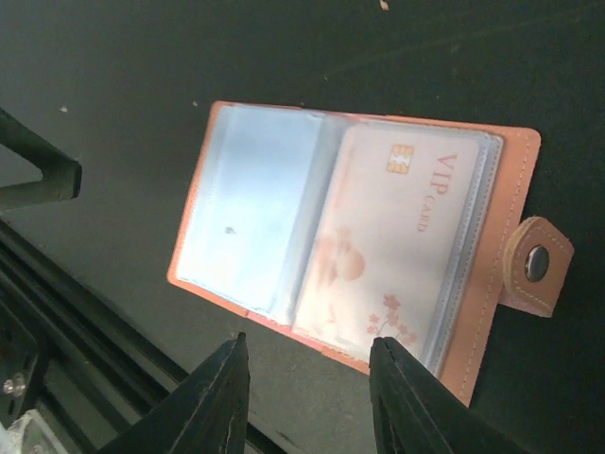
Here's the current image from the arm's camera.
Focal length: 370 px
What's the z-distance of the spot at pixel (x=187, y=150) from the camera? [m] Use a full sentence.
Measured from the camera, the spot at pixel (x=187, y=150) is 0.221 meters away.
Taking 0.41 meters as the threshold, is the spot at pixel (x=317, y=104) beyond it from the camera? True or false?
false
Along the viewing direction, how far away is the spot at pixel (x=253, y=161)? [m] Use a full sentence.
The spot at pixel (x=253, y=161) lies at roughly 0.180 meters from the camera.
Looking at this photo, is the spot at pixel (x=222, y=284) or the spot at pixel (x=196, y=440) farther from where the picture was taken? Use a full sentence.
Between the spot at pixel (x=222, y=284) and the spot at pixel (x=196, y=440), the greater distance from the camera belongs to the spot at pixel (x=222, y=284).
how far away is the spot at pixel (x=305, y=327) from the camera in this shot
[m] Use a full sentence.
The estimated depth of the spot at pixel (x=305, y=327) from the camera is 0.157 meters.
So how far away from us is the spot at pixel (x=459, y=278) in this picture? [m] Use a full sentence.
From where the picture was taken, the spot at pixel (x=459, y=278) is about 0.131 meters away.
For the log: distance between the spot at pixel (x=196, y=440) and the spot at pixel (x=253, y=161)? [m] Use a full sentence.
The distance from the spot at pixel (x=196, y=440) to the spot at pixel (x=253, y=161) is 0.140 meters.
